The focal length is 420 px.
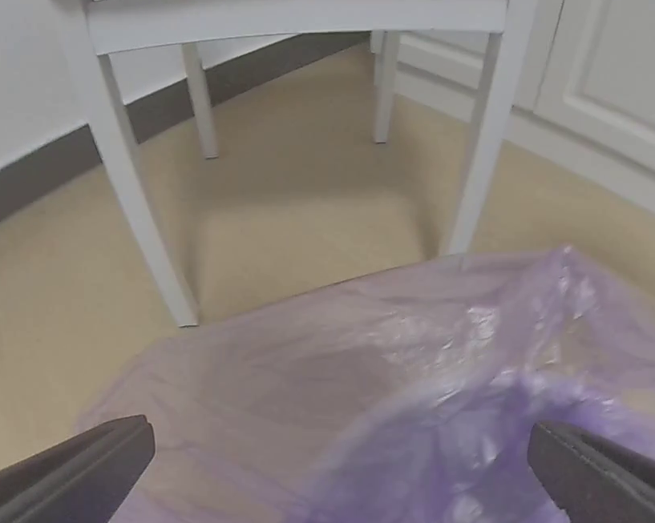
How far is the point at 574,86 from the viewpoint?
608 mm

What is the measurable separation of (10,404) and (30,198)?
1.355 ft

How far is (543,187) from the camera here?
68.4cm

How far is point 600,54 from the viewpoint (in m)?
0.541

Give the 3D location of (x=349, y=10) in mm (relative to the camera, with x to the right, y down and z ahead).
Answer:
(16, -184, 271)

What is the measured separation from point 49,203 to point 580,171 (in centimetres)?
100.2

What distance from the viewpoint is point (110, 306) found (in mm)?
539

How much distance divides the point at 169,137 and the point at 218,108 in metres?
0.136

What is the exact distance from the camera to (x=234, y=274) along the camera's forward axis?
1.832ft

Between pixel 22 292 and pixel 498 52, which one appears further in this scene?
pixel 22 292

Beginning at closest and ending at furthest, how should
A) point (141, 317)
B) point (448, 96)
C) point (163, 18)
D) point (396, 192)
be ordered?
point (163, 18)
point (141, 317)
point (396, 192)
point (448, 96)

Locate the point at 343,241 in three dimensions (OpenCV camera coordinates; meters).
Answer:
(0.023, -0.029, 0.597)

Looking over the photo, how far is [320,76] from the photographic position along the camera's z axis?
948mm

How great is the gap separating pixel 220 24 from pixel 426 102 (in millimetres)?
697

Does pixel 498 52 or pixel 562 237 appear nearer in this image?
pixel 498 52

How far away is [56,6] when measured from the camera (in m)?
0.227

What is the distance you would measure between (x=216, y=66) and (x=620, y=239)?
33.99 inches

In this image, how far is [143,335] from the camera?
51.1cm

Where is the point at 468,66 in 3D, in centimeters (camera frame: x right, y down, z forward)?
(27.8, -38.0, 73.4)

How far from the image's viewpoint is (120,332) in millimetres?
512

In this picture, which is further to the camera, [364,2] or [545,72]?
[545,72]

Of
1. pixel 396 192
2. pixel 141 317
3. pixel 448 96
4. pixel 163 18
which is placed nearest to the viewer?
pixel 163 18

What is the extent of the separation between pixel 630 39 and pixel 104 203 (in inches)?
35.88
